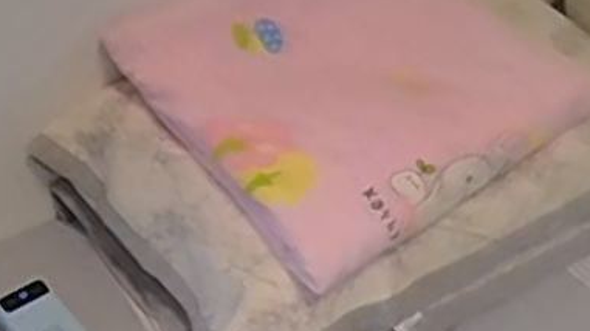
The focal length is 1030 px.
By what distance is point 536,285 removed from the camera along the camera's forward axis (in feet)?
3.796

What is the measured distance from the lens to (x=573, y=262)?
46.70 inches

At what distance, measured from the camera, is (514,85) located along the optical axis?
1085mm

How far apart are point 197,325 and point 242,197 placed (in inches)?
6.32

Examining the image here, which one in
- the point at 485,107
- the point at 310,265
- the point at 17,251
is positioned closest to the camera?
the point at 310,265

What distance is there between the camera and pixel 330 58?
1.068 metres

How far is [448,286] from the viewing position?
1.107 m

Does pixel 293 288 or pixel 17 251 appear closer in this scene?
pixel 293 288

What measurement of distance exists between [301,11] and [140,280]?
13.81 inches

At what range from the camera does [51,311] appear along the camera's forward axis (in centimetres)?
107.9

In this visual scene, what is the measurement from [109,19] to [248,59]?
6.03 inches

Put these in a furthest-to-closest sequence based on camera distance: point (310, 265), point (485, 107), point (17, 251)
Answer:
point (17, 251)
point (485, 107)
point (310, 265)

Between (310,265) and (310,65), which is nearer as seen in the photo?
(310,265)

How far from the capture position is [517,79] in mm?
1090

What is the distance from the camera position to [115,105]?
1.073m

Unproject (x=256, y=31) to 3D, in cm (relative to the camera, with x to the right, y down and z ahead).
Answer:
(-4.1, -14.1, 108.2)

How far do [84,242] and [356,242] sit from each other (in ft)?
1.329

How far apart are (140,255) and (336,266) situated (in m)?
0.225

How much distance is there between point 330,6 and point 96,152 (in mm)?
294

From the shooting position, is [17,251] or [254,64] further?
[17,251]

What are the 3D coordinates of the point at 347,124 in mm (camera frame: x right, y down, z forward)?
(52, -41, 1019)

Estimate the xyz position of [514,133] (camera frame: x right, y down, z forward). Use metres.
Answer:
(0.223, -0.033, 1.060)

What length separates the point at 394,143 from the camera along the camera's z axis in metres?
1.012
